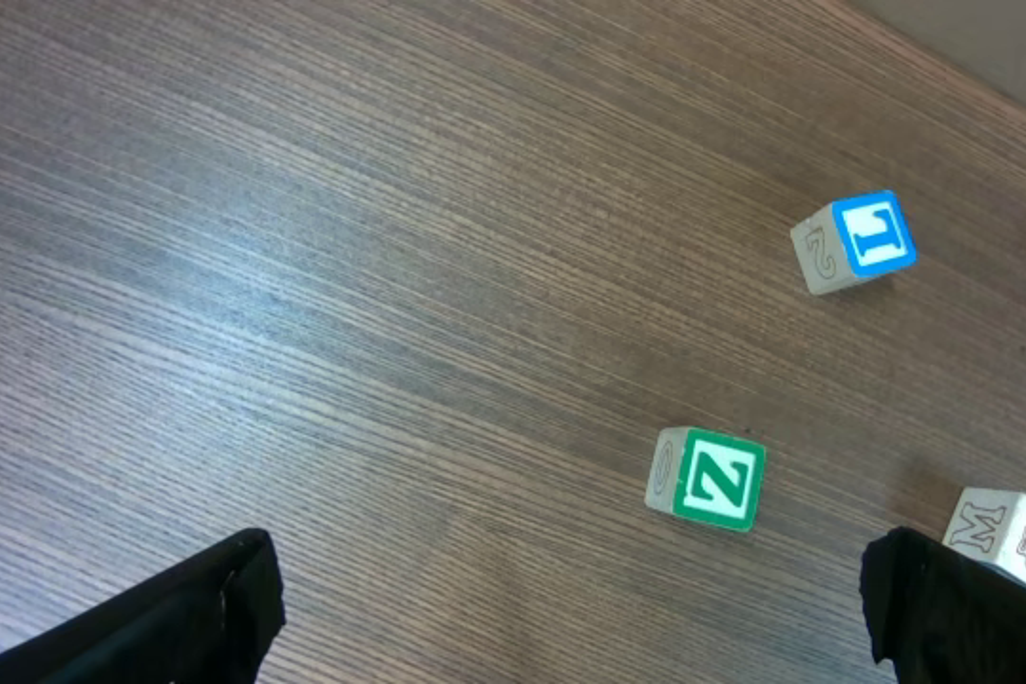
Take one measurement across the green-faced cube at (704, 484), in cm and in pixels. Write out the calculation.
Physical size ≈ 2.9 cm
Edges: (696, 519), (716, 434)
Apparent size = √((716 − 696)² + (519 − 434)²) = 87 px
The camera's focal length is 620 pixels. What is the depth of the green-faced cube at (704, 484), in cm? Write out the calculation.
Depth = focal length × physical size / apparent size = 620 × 2.9 / 87 = 20.7 cm
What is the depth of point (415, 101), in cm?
24.6
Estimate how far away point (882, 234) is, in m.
0.238
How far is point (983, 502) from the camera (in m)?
0.246
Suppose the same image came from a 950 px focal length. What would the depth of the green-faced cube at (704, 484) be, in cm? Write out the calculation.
Depth = focal length × physical size / apparent size = 950 × 2.9 / 87 = 31.7 cm
